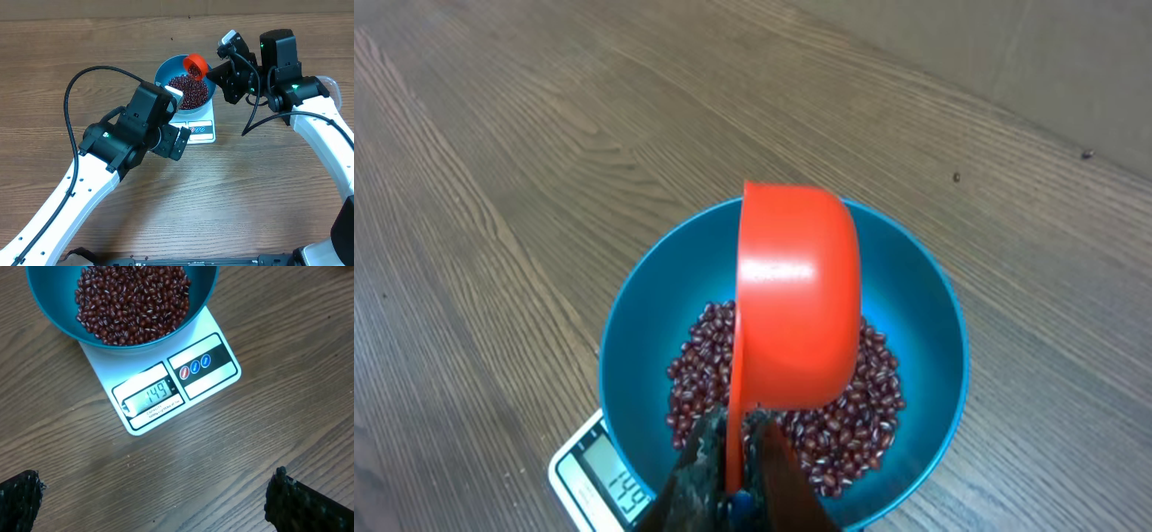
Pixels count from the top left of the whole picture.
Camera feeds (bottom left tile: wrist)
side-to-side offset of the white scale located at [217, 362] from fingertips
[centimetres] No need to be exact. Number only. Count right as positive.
7

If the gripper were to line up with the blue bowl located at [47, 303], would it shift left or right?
left

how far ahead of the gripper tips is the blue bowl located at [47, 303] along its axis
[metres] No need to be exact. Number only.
0.16

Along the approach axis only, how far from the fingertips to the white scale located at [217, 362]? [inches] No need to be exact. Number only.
8

